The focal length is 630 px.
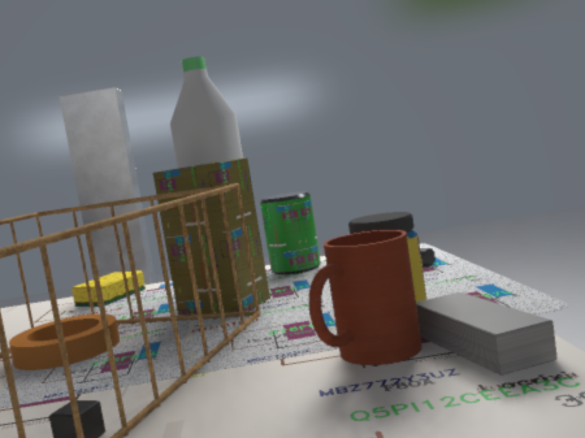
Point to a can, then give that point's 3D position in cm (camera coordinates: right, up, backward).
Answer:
(290, 233), at (-0.3, -2.0, -87.6)

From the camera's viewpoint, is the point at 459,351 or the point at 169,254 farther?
the point at 169,254

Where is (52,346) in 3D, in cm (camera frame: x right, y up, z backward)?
(-23.6, -12.6, -60.5)

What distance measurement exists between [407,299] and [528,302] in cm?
16.5

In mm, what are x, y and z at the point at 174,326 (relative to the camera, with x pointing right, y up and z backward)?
(-96, -88, -507)

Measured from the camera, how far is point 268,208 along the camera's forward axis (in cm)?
88.2

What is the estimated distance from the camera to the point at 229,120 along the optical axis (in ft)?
2.612

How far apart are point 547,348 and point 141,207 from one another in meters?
2.471

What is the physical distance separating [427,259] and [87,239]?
0.497m

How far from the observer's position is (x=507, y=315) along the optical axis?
474 millimetres

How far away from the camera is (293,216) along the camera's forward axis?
2.869ft

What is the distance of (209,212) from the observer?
2.303ft

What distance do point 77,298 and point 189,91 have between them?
1.115 ft

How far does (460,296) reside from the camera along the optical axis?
54.0 cm

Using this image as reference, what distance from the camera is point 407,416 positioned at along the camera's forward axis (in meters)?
0.398

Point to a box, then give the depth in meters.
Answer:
(176, 239), 0.729 meters

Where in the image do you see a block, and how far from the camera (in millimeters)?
(488, 332), 444 millimeters

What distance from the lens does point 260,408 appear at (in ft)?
1.447
